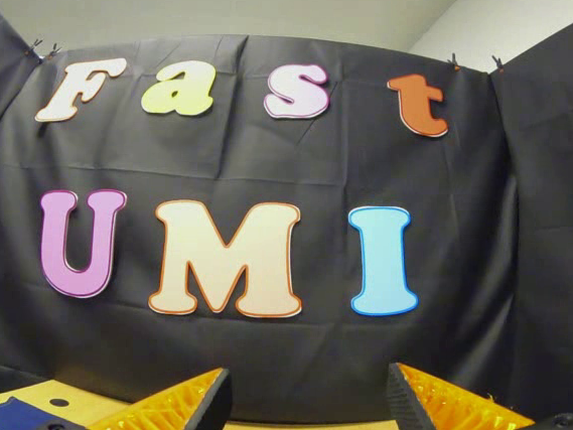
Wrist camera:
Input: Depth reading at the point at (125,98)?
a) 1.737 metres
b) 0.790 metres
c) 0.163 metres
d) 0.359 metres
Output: b) 0.790 metres
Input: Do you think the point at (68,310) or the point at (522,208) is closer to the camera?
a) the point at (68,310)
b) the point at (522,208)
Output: a) the point at (68,310)
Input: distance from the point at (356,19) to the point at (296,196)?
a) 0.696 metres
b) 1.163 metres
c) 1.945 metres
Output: c) 1.945 metres
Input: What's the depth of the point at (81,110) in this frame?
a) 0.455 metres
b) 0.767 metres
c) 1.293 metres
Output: b) 0.767 metres
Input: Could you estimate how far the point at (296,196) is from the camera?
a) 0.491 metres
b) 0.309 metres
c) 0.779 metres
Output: c) 0.779 metres
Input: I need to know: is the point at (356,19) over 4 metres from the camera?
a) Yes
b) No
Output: b) No
